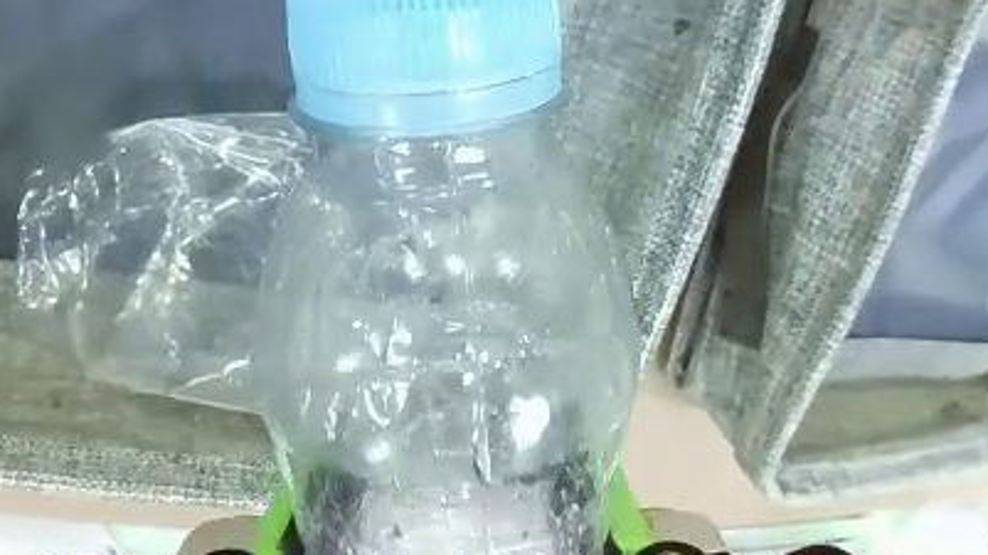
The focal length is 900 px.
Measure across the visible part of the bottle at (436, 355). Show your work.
Physical size ≈ 4.8 cm
Edge pixels: (252, 355), (634, 355)
Size in pixels = 634 − 252 = 382 px
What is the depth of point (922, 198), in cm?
36.6
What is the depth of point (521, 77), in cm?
9.7
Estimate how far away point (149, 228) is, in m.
0.27
